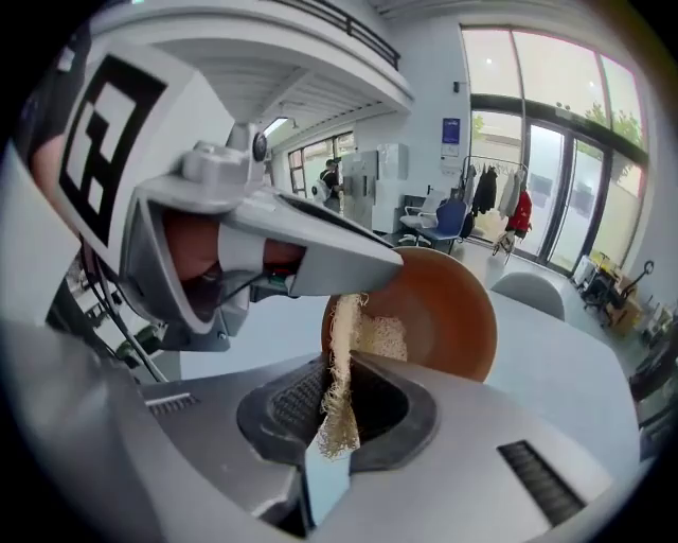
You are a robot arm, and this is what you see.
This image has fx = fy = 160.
Going straight from the surface at <351, 198> to the surface at <409, 173> covers 1.33 metres.
A straight line from the surface at <481, 315> to the surface at <418, 152> would be 3.43 metres long.
The surface at <351, 198> and the surface at <310, 333> differ in depth, and the closer of them is the surface at <310, 333>.
Looking at the surface at <388, 152> and the surface at <481, 315>, the camera sits closer to the surface at <481, 315>.
From the lens, the surface at <409, 173> is about 2.63 metres away.
The depth of the surface at <418, 152> is 2.34 metres.
In the real scene, the surface at <310, 333> and the surface at <388, 152> are separated by 3.35 metres, point to point.
From the viewpoint of this photo, the surface at <417, 352> is 0.12 metres away.
